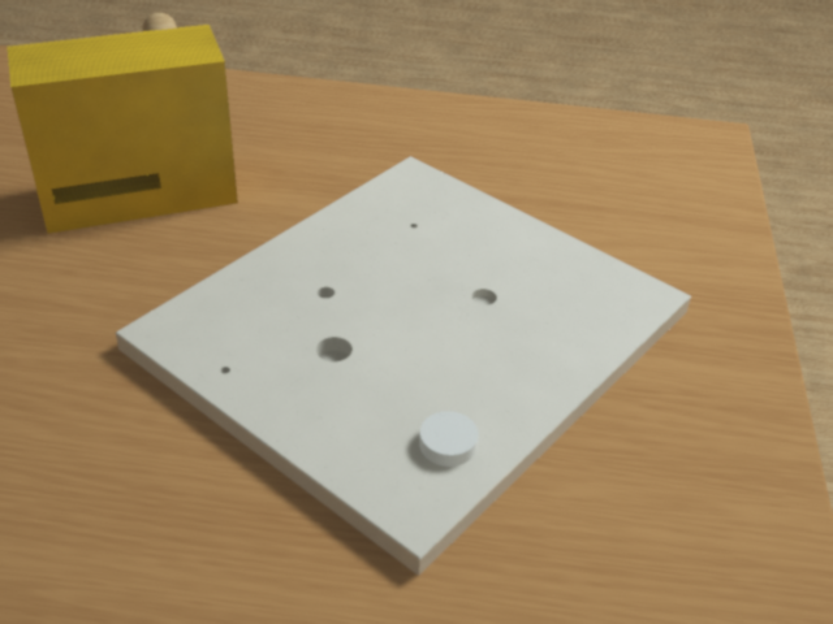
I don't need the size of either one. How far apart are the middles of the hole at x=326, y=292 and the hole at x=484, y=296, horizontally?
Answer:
Around 7.5 cm.
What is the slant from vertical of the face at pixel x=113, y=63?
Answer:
Around 90 deg.
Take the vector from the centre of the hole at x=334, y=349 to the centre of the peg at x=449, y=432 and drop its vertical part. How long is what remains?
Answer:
Around 7.3 cm.
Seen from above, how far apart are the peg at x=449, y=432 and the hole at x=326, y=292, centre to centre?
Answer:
Around 10.8 cm.
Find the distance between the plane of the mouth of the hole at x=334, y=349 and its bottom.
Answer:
Around 0.9 cm.
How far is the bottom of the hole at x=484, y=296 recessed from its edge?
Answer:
Around 0.5 cm.
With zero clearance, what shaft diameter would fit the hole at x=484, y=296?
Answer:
Around 1.2 cm.
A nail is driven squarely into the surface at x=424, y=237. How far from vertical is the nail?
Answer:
Around 0 deg.
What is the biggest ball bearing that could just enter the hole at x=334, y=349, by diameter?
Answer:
Around 1.6 cm.
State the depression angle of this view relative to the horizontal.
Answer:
Around 41 deg.
